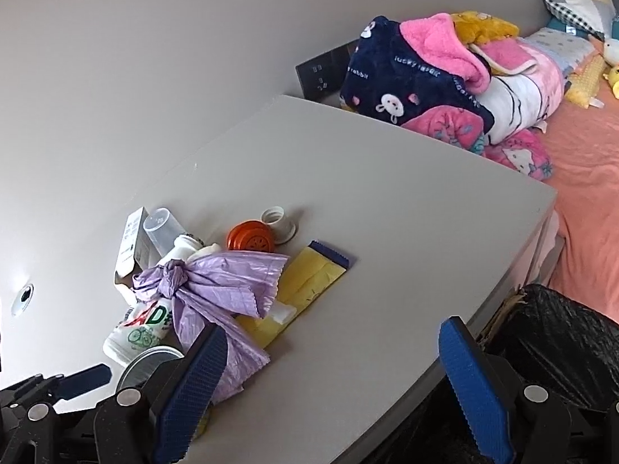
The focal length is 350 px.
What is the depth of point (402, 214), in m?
0.319
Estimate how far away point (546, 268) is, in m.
0.586
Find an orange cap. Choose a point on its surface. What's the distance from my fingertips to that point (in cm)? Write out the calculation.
Where the fingertips would meet: pixel (336, 332), depth ≈ 12.9 cm
Orange cap: pixel (253, 235), depth ≈ 29.3 cm
Forward = object depth - fingertip depth = 29.3 - 12.9 = 16.4 cm
Right of the fingertips ≈ -7.1 cm
Down from the fingertips ≈ -3.8 cm
Straight-line distance = sqrt(forward^2 + right^2 + down^2) = sqrt(16.4^2 + (-7.1)^2 + (-3.8)^2) = 18.3 cm
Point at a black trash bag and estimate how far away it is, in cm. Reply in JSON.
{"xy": [556, 341], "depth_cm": 32.2}
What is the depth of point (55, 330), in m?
0.319
